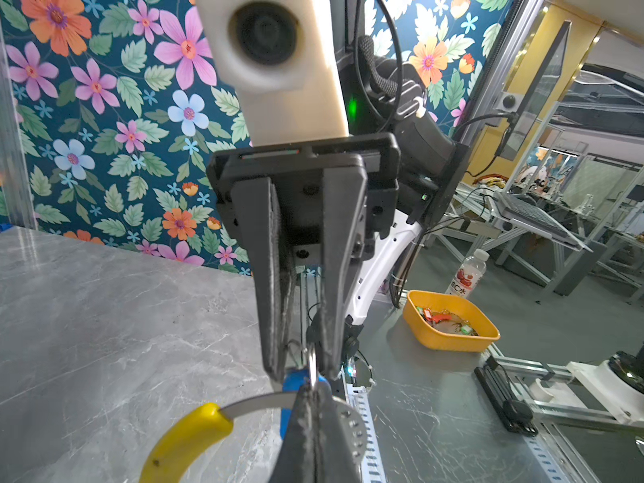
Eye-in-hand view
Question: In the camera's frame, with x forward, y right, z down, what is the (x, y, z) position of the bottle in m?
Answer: 0.850, 0.494, 0.072

